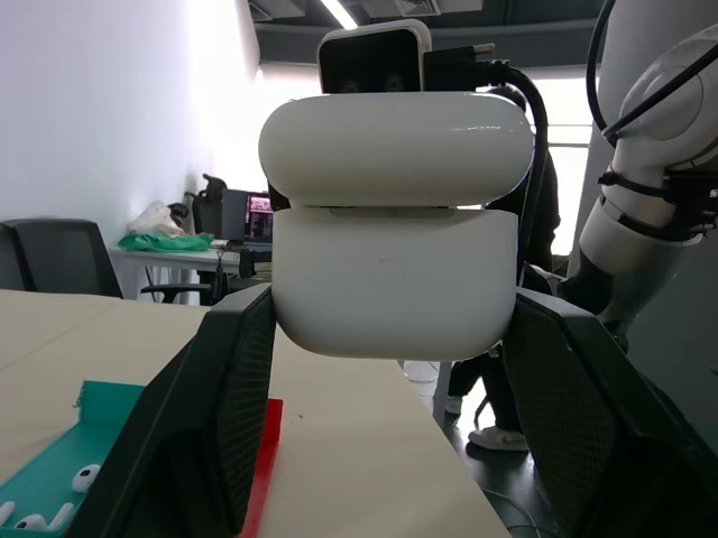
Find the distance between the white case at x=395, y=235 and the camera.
Roughly 88 mm.
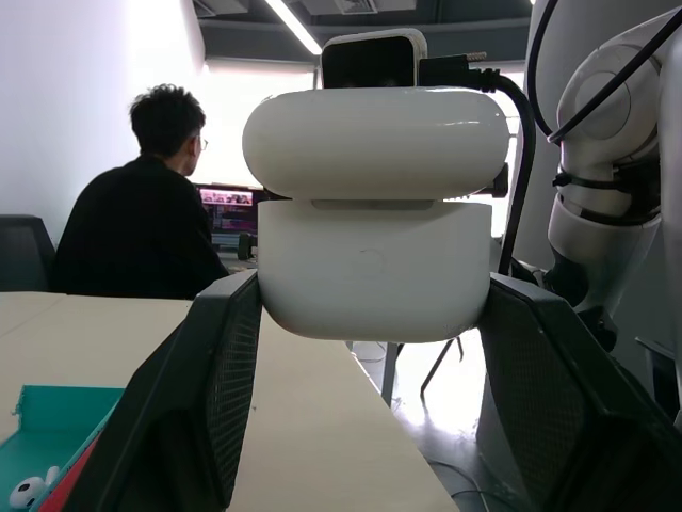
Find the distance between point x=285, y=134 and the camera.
Roughly 78 mm.
